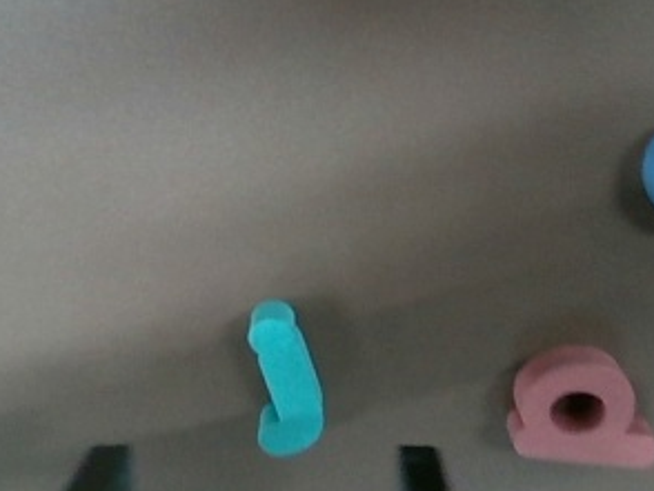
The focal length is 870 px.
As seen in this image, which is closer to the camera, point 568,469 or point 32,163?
point 32,163

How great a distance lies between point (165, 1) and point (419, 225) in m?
0.07

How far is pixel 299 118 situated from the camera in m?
0.17

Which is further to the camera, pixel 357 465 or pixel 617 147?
pixel 357 465

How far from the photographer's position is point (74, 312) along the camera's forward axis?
0.18 metres

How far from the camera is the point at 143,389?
0.629 ft

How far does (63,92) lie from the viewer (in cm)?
16.4

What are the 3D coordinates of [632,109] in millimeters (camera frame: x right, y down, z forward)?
(60, -27, 169)

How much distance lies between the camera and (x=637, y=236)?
7.08 inches

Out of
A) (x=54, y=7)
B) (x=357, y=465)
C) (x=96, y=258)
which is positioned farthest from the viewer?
(x=357, y=465)

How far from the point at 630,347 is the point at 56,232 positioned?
0.408 ft

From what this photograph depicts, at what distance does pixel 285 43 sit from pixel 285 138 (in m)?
0.02

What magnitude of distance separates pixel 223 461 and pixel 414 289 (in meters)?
0.06

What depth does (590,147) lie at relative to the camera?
0.17 metres

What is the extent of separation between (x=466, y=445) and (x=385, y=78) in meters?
0.09

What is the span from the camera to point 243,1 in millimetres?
158

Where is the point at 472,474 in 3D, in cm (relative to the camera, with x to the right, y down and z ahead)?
(3.3, 5.2, 20.3)

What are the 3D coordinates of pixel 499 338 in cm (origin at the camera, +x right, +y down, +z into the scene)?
(3.7, 2.0, 18.9)

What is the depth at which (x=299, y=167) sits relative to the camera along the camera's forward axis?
17.2 cm

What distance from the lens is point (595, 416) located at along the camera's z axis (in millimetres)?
192

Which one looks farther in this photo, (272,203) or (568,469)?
(568,469)

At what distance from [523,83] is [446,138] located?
0.061ft

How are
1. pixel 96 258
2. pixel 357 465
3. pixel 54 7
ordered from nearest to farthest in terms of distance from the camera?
pixel 54 7, pixel 96 258, pixel 357 465
